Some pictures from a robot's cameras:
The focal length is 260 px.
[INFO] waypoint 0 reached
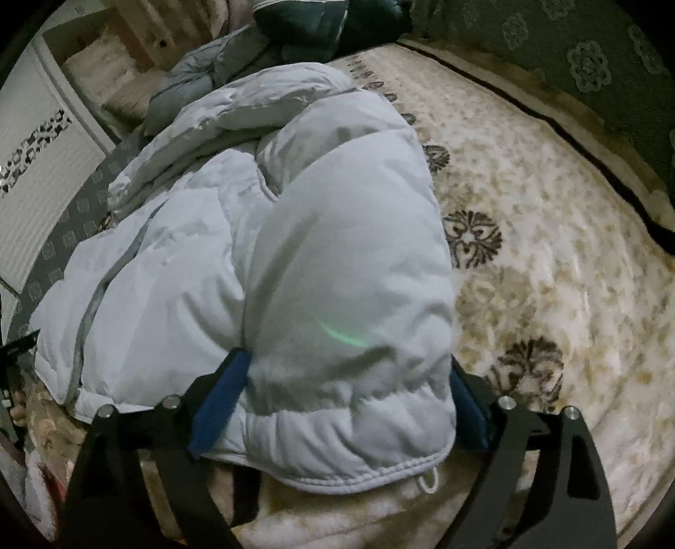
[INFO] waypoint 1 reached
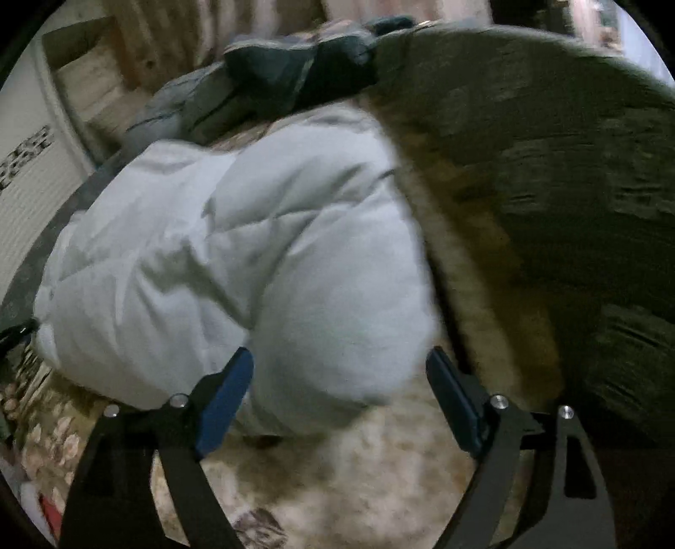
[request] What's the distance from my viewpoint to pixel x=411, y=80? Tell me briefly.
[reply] Pixel x=411, y=80 is at a depth of 39.8 cm.
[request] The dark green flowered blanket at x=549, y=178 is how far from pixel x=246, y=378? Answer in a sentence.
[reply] The 3D distance between pixel x=246, y=378 and the dark green flowered blanket at x=549, y=178 comes to 23.6 cm.
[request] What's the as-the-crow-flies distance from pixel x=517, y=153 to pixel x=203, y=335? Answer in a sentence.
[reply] The segment joining pixel x=517, y=153 and pixel x=203, y=335 has a length of 28.1 cm.
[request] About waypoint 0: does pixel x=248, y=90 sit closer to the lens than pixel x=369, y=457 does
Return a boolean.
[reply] false
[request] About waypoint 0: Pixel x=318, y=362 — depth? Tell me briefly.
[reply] Along the camera's viewing axis, pixel x=318, y=362 is 8.1 cm out.
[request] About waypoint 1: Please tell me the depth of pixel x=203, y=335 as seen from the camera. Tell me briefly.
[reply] Pixel x=203, y=335 sits 13.2 cm from the camera.
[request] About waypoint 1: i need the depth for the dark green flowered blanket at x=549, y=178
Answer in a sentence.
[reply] The photo places the dark green flowered blanket at x=549, y=178 at a depth of 13.8 cm.
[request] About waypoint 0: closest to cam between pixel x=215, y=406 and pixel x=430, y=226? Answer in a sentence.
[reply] The nearer to the camera, of pixel x=215, y=406 and pixel x=430, y=226, is pixel x=215, y=406.
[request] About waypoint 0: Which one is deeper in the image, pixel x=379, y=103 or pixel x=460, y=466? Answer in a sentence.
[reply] Between pixel x=460, y=466 and pixel x=379, y=103, the greater distance from the camera belongs to pixel x=379, y=103.
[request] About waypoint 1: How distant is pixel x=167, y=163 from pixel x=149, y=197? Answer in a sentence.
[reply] The direct distance between pixel x=149, y=197 and pixel x=167, y=163 works out to 6.5 cm.
